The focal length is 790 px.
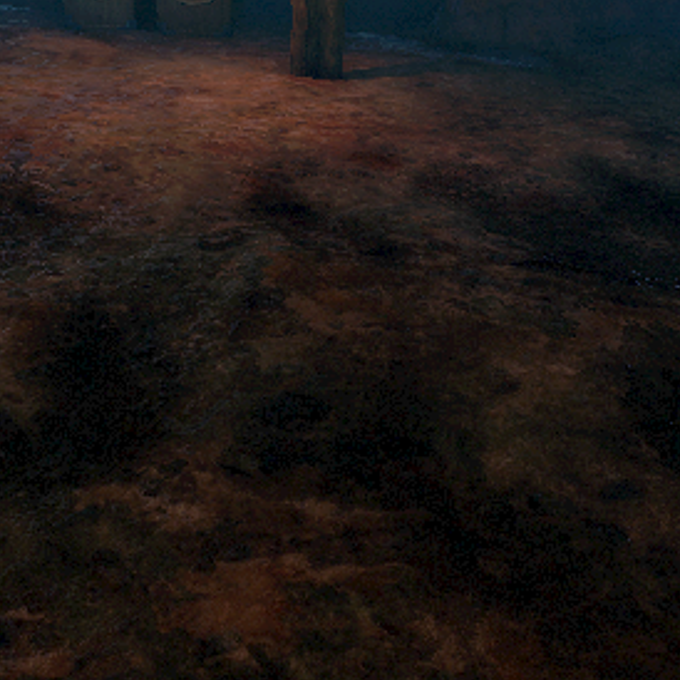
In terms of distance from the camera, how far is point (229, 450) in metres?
2.40

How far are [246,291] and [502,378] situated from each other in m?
1.10

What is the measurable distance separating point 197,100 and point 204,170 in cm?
196

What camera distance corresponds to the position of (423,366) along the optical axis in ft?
9.23

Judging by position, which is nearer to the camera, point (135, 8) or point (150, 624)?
point (150, 624)

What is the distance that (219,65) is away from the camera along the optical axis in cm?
786

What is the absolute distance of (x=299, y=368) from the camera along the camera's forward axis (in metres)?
2.79

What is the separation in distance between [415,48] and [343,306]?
7.77m

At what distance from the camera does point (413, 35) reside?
1124cm

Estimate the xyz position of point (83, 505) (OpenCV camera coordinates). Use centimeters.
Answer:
(-69, 43, 218)

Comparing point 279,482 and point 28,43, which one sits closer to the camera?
point 279,482

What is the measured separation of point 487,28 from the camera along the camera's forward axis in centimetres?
1052

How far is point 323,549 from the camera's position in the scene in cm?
209

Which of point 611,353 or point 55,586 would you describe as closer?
point 55,586

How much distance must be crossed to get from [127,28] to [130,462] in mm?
9354

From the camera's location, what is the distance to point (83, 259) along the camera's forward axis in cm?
357

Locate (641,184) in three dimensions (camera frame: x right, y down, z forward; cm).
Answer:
(201, -105, 525)

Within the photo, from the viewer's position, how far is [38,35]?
8.71m

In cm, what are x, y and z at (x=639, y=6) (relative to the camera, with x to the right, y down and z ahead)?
(469, -526, 1204)

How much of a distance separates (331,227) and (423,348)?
1413mm

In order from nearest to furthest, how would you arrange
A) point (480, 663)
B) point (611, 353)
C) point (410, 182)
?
point (480, 663) → point (611, 353) → point (410, 182)

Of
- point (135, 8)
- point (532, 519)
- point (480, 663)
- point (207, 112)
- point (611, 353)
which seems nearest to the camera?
point (480, 663)

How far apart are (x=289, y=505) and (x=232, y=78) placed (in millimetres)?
5991
